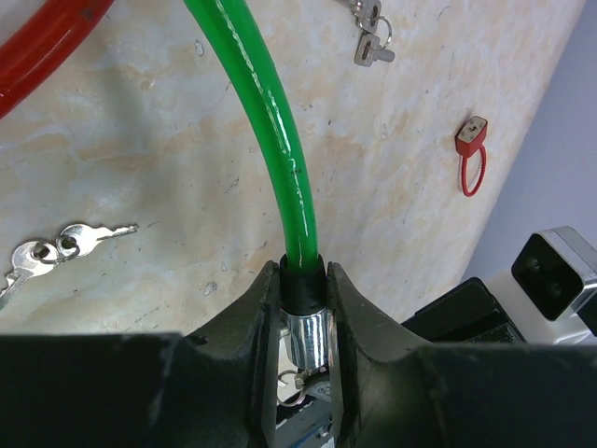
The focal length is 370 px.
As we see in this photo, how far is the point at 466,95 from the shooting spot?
365 millimetres

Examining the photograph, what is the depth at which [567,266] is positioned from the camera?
19.3 centimetres

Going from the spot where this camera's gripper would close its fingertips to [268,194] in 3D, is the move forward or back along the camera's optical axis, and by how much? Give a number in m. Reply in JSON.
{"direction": "forward", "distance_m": 0.069}

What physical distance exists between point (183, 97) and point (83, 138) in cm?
4.3

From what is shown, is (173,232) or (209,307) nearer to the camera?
(173,232)

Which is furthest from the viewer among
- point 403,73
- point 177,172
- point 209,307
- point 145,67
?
point 403,73

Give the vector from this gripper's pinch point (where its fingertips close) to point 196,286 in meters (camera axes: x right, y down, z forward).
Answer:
(-0.062, 0.016, 0.058)

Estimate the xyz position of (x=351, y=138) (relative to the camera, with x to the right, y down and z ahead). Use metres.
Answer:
(0.033, -0.060, 0.254)

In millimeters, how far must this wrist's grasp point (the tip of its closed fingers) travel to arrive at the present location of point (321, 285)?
12

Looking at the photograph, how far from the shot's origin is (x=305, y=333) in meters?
0.147

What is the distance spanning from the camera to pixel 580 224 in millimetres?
601

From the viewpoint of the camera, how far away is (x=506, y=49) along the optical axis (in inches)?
15.41

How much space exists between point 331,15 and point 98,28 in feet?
0.395

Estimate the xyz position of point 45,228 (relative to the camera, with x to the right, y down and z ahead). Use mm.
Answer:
(-98, 1, 137)

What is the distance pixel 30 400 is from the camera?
31 mm

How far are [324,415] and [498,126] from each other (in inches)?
17.10

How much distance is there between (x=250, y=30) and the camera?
0.269ft

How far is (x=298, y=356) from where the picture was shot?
156 mm

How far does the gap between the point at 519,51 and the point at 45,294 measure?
0.505 meters

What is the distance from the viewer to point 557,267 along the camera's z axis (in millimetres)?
200

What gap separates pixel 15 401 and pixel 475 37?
1.282 feet

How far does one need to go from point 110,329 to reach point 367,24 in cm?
21.8

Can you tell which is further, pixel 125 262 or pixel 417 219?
pixel 417 219

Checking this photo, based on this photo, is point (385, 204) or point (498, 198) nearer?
point (385, 204)

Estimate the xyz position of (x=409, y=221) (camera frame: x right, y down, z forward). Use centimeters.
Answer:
(11.6, -0.3, 39.6)

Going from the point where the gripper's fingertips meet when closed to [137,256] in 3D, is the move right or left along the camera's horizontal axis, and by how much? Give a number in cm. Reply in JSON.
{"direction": "left", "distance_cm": 7.9}

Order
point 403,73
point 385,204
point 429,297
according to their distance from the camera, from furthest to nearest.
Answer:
point 429,297 > point 385,204 > point 403,73
